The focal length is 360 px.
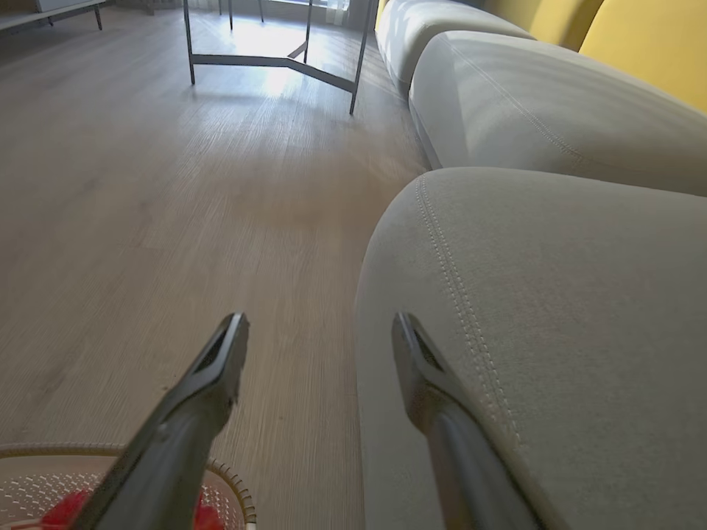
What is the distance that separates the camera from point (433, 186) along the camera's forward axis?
15.91 inches

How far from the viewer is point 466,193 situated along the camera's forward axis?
1.249ft

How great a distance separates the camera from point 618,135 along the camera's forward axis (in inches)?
22.60

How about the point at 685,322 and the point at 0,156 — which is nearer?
the point at 685,322

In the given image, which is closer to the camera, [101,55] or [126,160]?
[126,160]

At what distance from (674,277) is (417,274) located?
188 millimetres

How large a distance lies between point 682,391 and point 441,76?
42.08 inches

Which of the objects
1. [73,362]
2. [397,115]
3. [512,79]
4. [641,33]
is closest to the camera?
[73,362]

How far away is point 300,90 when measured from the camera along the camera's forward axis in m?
1.58

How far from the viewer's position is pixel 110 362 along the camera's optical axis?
1.715ft

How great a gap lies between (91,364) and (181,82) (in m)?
1.39

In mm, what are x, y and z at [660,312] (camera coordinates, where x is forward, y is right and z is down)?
(257, 204, 32)

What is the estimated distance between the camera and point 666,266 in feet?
0.98

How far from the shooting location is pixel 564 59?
91.6 cm

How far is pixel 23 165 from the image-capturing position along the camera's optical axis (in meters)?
0.87

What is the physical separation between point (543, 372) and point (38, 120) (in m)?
1.51

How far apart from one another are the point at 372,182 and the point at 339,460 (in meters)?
0.77

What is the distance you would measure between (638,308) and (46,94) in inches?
69.49

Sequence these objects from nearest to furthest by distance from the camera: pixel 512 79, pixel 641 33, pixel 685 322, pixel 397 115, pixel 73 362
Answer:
pixel 685 322, pixel 73 362, pixel 512 79, pixel 641 33, pixel 397 115

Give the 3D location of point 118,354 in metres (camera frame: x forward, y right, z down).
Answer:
(0.534, -0.369, 0.141)

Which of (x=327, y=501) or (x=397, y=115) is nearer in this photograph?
(x=327, y=501)

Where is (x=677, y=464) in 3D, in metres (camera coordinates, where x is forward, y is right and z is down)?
(0.183, 0.155, 0.096)

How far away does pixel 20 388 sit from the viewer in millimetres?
467
